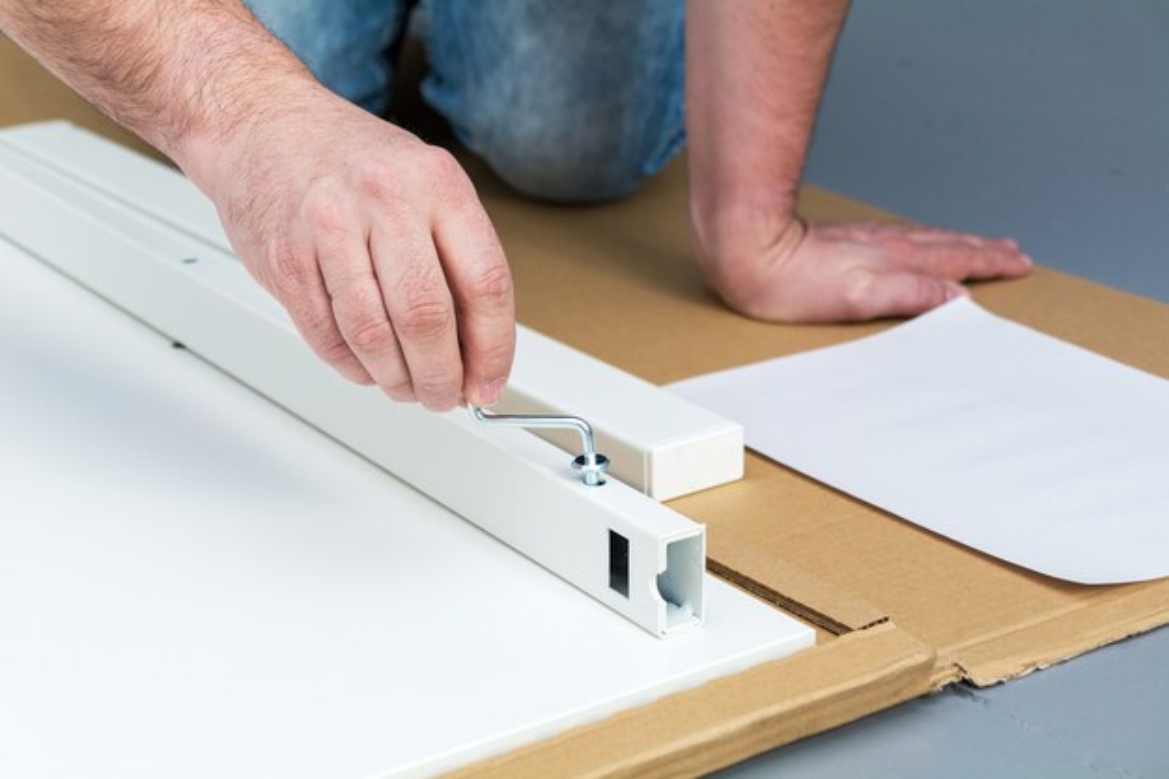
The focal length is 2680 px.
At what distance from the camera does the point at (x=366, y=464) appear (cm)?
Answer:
103.9 centimetres.
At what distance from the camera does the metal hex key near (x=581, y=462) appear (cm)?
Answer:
94.6 centimetres.
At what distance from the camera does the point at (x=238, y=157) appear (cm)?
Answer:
92.5 centimetres.
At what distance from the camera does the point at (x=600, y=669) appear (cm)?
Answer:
89.5 centimetres.
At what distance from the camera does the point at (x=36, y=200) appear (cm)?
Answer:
124.6 centimetres.
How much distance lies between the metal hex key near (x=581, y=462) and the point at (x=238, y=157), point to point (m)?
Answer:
0.160 metres.
